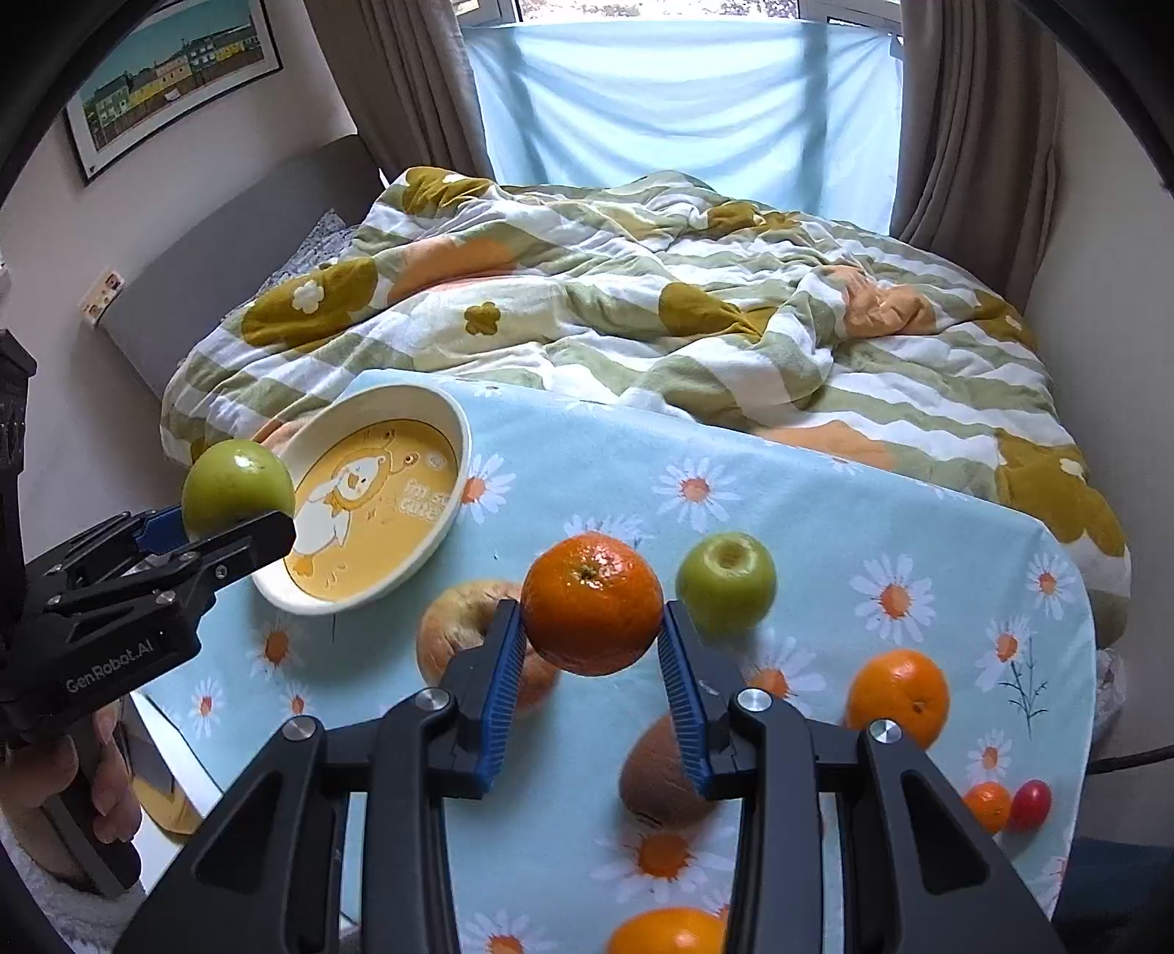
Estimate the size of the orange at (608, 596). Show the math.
True size ≈ 3.6 cm
Opposite edges: (528, 636), (654, 574)
Apparent size = sqrt((654 - 528)^2 + (636 - 574)^2) = 140 px
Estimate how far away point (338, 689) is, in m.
0.24
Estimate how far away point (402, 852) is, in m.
0.04
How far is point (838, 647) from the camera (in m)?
0.21
